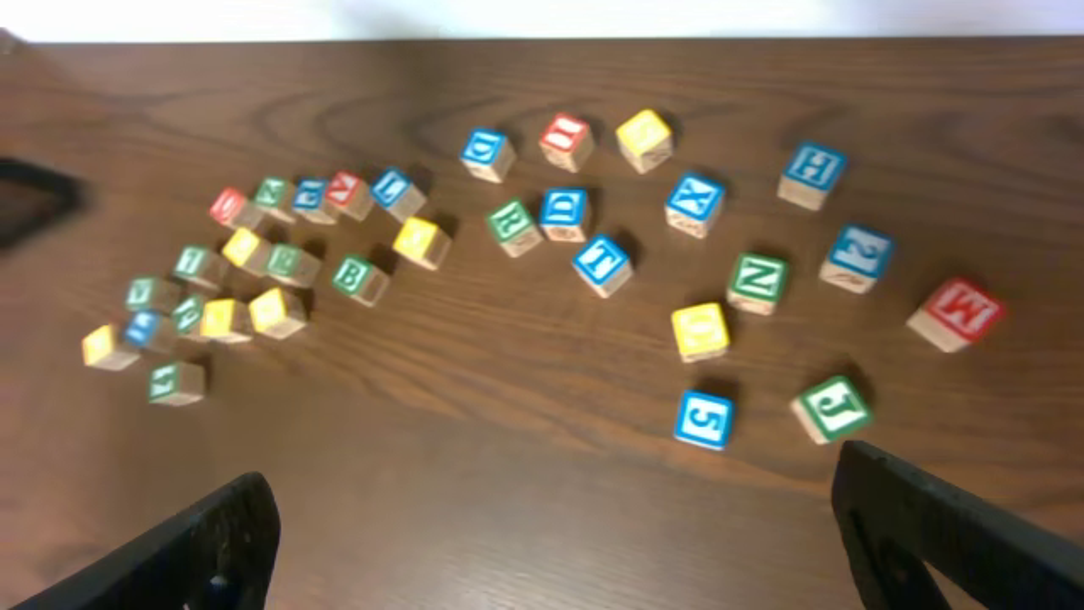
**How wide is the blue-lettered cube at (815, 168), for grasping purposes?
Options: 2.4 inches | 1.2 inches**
1.2 inches

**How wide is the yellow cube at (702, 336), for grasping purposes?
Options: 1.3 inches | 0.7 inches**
1.3 inches

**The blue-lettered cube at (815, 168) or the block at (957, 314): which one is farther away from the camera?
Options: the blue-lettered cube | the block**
the blue-lettered cube

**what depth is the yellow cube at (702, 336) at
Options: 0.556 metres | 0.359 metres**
0.359 metres

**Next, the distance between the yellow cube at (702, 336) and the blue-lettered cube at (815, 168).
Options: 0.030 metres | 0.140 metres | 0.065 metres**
0.140 metres

